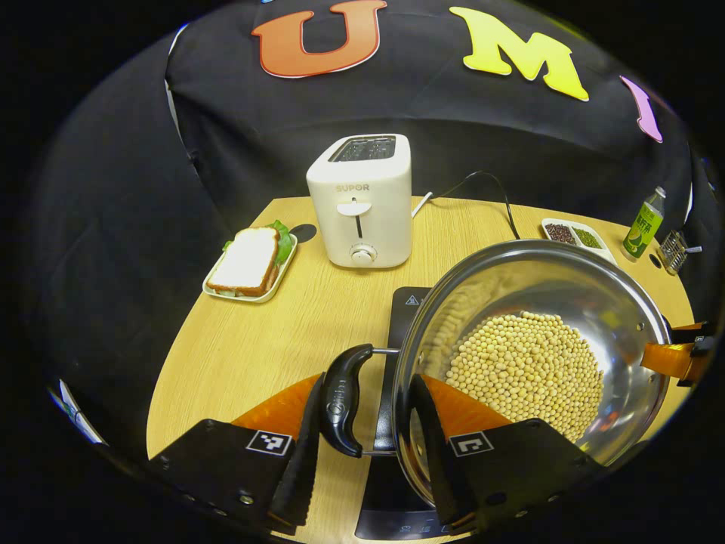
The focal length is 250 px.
Q1. How far off is the black curved side handle at <343, 396> from whoever took this picture (inches)?
A1. 4.3in

Q2. How far apart are the black curved side handle at <343, 396> and the small tray at <278, 279> in real space, point to point (inches)?
A2. 8.9in

Q3. How far are pixel <441, 265> and the light wooden table at <237, 356> from each other (inches)?
A3. 11.7in

Q4. Which is farther out, the light wooden table at <237, 356> or the small tray at <278, 279>?
A4. The small tray

